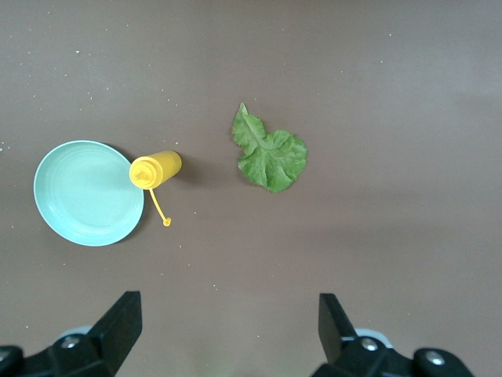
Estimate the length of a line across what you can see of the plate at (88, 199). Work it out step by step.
True size ~ 19.8 cm
Edge pixels: (65, 143), (109, 243)
Size in the image = sqrt((109 - 65)**2 + (243 - 143)**2) = 109 px
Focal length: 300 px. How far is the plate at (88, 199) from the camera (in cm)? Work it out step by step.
Depth = focal length * true size / size in the image = 300 * 19.8 / 109 = 54.5 cm
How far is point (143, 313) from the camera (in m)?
0.63
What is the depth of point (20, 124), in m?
0.55
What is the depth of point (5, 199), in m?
0.57
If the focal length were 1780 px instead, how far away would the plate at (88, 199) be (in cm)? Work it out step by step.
Depth = focal length * true size / size in the image = 1780 * 19.8 / 109 = 323.3 cm
